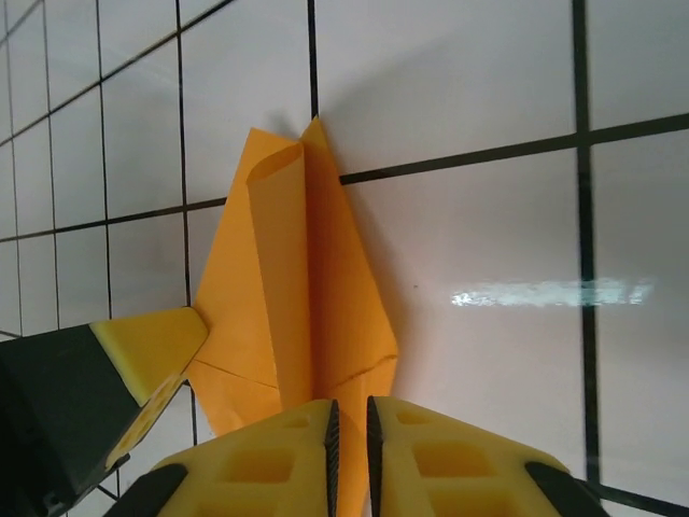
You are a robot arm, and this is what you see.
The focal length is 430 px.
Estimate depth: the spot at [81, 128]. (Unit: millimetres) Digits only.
324
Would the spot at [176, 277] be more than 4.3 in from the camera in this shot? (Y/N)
Y.
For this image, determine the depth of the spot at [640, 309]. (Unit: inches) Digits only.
4.4
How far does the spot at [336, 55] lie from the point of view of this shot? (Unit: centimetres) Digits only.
17.2
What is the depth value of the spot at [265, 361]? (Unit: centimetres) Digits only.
18.6
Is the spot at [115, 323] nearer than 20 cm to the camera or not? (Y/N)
Y.
